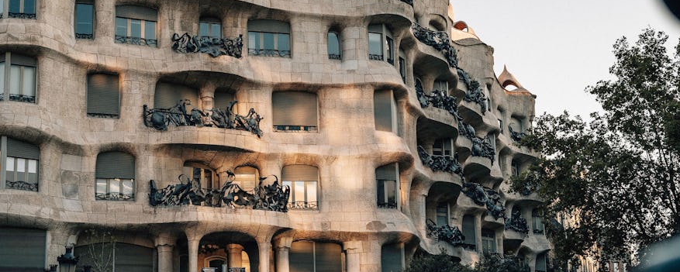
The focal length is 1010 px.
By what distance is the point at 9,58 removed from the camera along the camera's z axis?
36.3 m

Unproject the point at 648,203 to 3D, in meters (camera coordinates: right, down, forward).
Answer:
(10.98, 2.40, 36.16)

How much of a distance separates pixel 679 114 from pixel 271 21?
56.2ft

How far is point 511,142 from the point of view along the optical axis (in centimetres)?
6779

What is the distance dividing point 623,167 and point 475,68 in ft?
90.6

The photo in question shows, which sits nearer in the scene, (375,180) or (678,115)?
(678,115)

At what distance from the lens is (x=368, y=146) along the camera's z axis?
42.0 m

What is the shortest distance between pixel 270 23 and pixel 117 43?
265 inches

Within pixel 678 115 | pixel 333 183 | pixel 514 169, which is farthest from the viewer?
pixel 514 169

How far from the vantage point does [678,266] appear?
1.36 metres

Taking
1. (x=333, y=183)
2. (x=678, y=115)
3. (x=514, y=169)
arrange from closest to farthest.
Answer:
(x=678, y=115) < (x=333, y=183) < (x=514, y=169)

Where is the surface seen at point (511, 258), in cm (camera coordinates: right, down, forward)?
(856, 612, 5068)

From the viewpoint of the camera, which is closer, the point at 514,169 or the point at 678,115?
the point at 678,115

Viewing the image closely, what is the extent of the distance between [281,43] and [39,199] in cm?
1237

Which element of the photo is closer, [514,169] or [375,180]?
[375,180]

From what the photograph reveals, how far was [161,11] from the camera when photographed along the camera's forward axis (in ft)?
133

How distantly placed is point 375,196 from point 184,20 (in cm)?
1064

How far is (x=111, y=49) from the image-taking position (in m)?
39.0

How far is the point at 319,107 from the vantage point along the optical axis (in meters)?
42.6

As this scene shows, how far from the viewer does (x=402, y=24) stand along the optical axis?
145ft

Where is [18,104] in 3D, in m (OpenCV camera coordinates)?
(-11.46, -1.13, 35.87)

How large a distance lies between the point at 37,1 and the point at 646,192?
2322 cm

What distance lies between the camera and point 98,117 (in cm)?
3872
